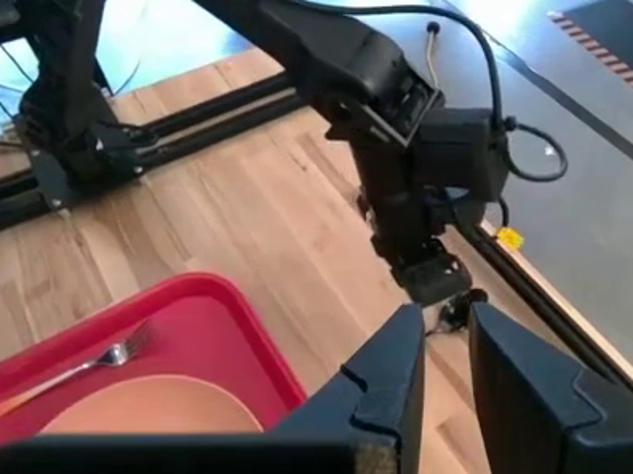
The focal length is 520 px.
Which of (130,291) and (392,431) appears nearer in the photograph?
(392,431)

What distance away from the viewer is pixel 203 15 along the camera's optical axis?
2552 millimetres

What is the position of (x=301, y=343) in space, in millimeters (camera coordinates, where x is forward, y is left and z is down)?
(605, 15, 123)

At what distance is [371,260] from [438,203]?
0.213 metres

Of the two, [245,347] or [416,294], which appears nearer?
[416,294]

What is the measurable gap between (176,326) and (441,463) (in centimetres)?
33.3

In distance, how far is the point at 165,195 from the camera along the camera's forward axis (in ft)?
2.481

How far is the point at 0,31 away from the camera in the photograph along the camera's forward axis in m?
0.925

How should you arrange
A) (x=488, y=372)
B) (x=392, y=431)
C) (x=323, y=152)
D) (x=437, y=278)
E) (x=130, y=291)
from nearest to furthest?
(x=392, y=431) → (x=488, y=372) → (x=437, y=278) → (x=130, y=291) → (x=323, y=152)

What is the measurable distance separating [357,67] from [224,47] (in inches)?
85.53

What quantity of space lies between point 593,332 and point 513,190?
4.361 feet

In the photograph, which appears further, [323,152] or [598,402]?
[323,152]

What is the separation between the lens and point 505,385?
0.250 ft

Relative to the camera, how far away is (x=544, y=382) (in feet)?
0.219

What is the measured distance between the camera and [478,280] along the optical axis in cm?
63.1

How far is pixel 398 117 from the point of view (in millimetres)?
398

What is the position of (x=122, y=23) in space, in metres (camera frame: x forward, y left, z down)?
(2.549, 0.882, -0.990)

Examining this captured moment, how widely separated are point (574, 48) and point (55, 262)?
7.836 ft

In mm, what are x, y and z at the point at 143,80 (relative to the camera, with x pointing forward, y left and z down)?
(2268, 702, -647)

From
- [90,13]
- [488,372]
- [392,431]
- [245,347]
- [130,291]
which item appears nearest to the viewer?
[392,431]

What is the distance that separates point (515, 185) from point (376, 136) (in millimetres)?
1573

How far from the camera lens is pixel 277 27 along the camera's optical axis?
388 mm

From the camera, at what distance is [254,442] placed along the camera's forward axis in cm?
3.6
